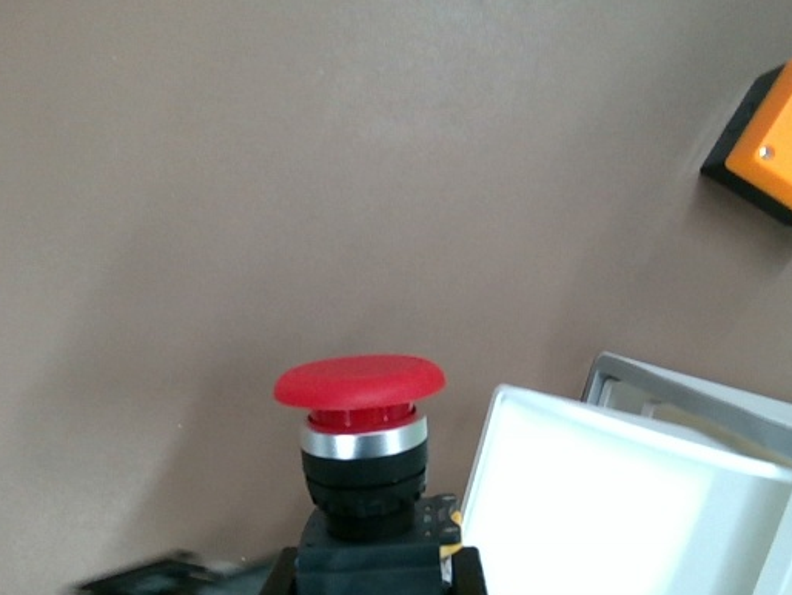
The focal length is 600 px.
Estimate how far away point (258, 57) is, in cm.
37.6
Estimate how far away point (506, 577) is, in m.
0.28
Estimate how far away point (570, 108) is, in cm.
38.6
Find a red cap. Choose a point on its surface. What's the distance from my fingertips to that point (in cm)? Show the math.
Where the fingertips would meet: at (378, 577), depth ≈ 16.4 cm
Red cap: at (355, 395), depth ≈ 13.1 cm
Forward = object depth - fingertip depth = 13.1 - 16.4 = -3.3 cm
Right of the fingertips ≈ -0.3 cm
Down from the fingertips ≈ -5.2 cm
Straight-line distance = sqrt(forward^2 + right^2 + down^2) = sqrt((-3.3)^2 + (-0.3)^2 + (-5.2)^2) = 6.2 cm
